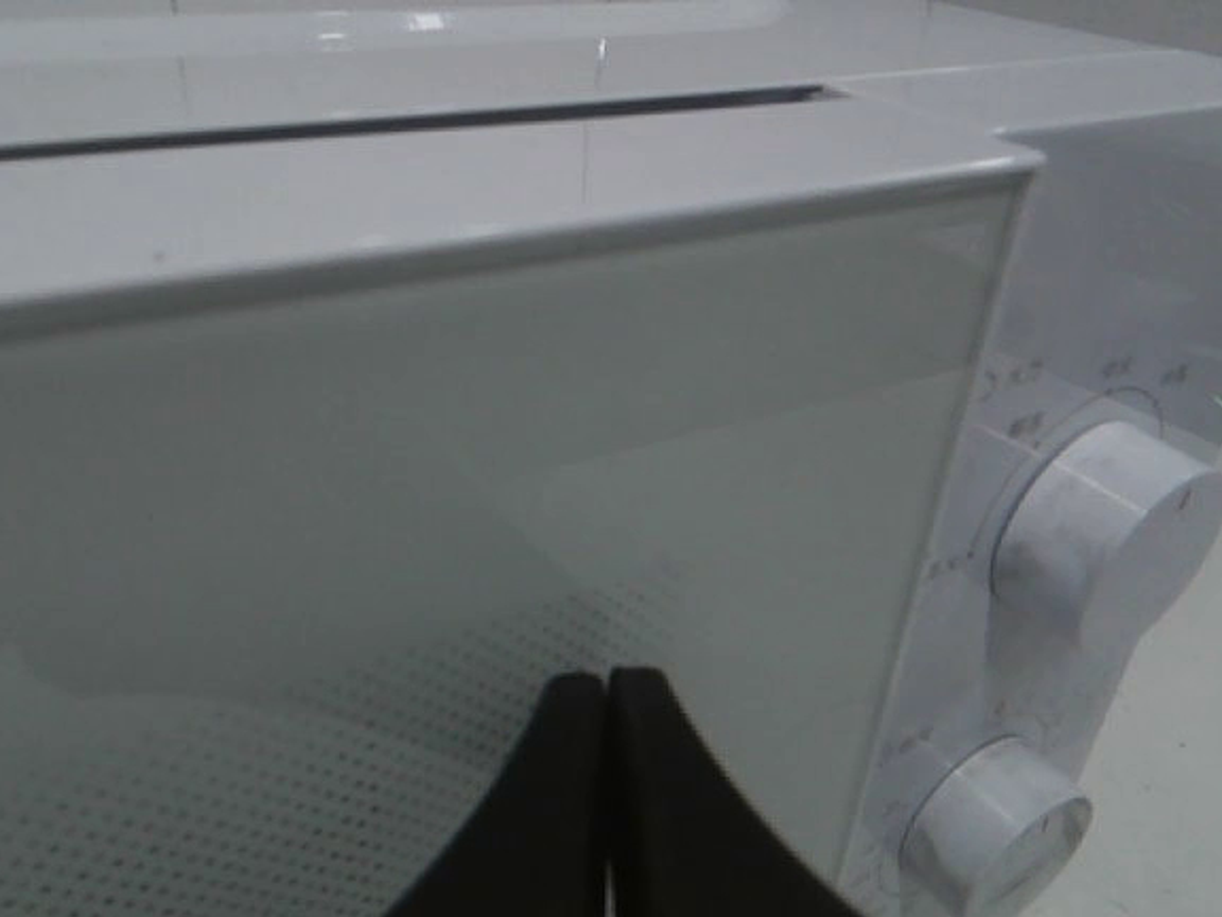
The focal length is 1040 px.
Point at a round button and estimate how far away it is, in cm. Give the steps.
Location: (1106, 540)
Opposite edges: (1056, 627), (1160, 443)
Size in the image = √((1160 − 1056)² + (627 − 443)²) = 211 px
Actual size ≈ 3.6 cm
Depth = focal length × actual size ÷ size in the image = 1040 × 3.6 ÷ 211 = 17.7 cm
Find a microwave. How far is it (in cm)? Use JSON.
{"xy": [525, 451], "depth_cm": 10.4}
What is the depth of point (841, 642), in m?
0.153
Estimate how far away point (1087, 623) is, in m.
0.174
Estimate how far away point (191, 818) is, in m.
0.103
